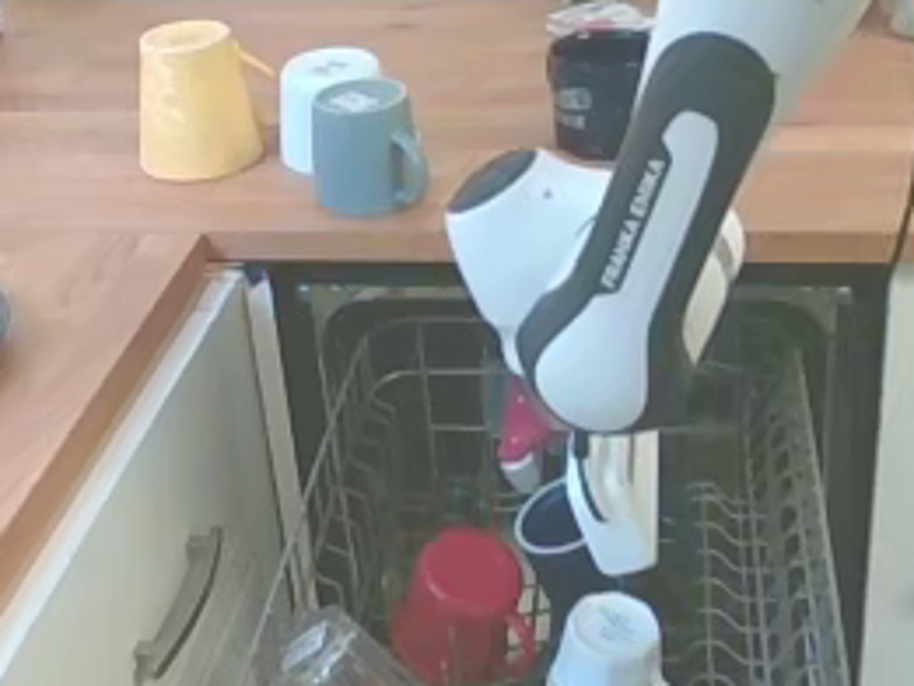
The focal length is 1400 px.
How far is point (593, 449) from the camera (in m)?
0.887
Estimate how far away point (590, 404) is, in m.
0.765
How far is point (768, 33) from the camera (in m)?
0.675
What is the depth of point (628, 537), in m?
0.865
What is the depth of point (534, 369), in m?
0.782
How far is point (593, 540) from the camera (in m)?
0.871
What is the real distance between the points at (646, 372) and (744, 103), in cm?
16.4
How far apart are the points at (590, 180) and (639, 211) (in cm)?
14.1
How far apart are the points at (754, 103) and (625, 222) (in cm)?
9.4
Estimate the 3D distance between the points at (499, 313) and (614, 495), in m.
0.132
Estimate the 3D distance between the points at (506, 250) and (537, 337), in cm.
9.3
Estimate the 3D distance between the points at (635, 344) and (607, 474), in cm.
15.3
